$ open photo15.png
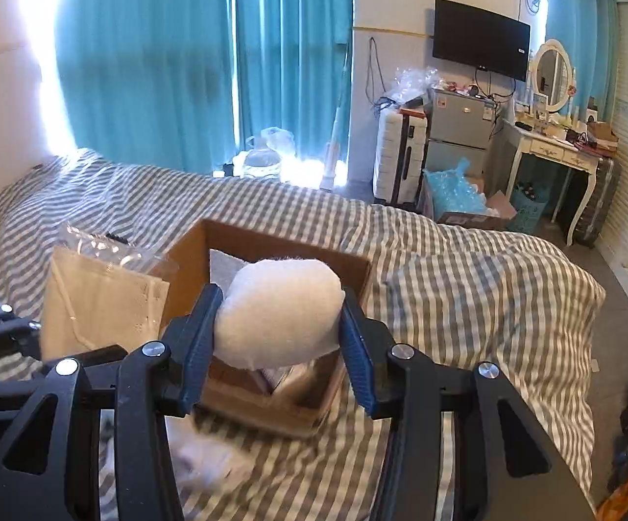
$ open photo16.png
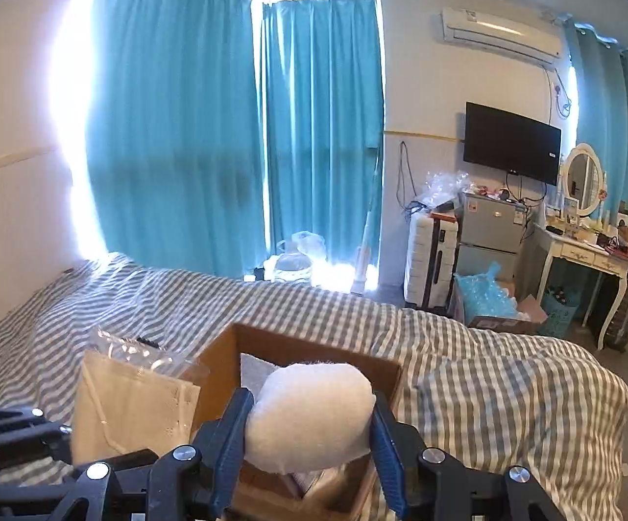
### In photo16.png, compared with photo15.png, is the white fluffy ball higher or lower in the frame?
Lower

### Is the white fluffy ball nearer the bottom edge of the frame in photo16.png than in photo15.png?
Yes

